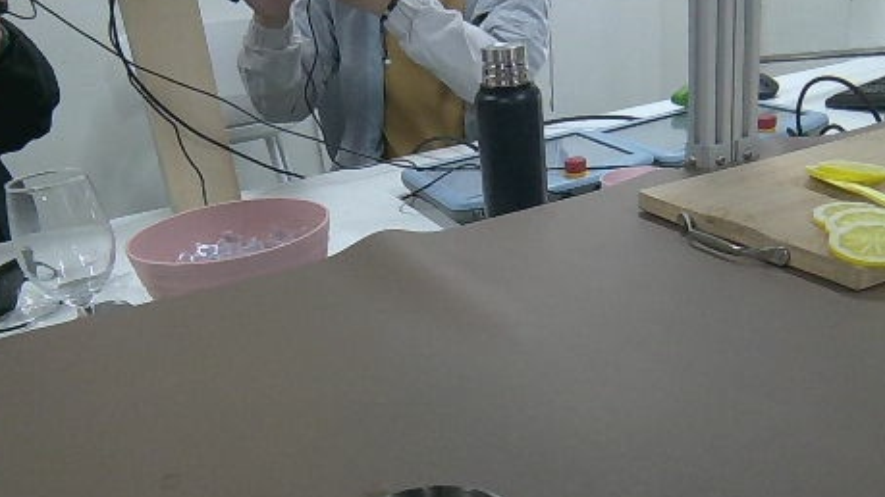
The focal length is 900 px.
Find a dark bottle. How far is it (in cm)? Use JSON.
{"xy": [508, 103], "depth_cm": 91.0}
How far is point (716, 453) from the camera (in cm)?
43.4
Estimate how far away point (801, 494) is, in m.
0.397
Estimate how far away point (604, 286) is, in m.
0.634
